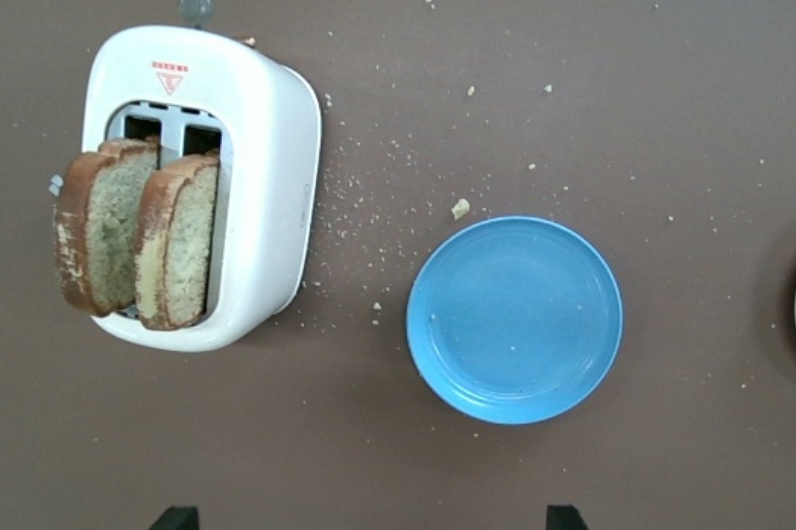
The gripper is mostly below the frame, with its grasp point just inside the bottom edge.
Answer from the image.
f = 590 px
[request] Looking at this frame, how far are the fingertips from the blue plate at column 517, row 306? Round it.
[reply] 41 centimetres
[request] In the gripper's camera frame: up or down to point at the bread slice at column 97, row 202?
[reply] Up
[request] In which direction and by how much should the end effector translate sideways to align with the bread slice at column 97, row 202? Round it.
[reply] Left by 17 centimetres
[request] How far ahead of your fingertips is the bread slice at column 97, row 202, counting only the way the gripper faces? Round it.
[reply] 19 centimetres
